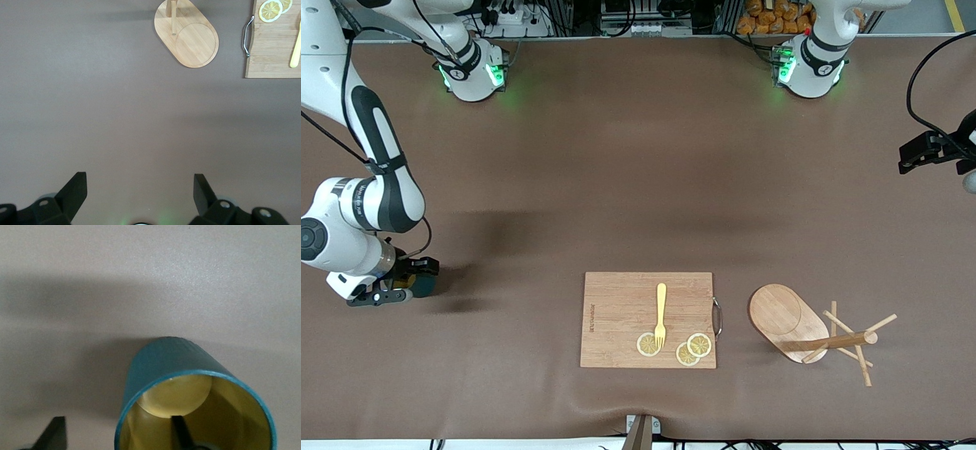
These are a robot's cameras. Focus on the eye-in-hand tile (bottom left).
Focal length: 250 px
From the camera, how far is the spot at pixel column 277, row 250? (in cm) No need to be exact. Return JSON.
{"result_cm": 20}

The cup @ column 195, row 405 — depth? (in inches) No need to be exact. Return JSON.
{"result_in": 9}

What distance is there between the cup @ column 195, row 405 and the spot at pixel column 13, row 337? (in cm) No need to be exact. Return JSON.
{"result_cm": 17}

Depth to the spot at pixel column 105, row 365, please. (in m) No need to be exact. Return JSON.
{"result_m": 0.21}

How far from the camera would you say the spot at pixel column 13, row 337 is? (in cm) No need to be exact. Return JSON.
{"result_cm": 20}

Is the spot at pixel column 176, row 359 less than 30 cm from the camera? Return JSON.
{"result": true}

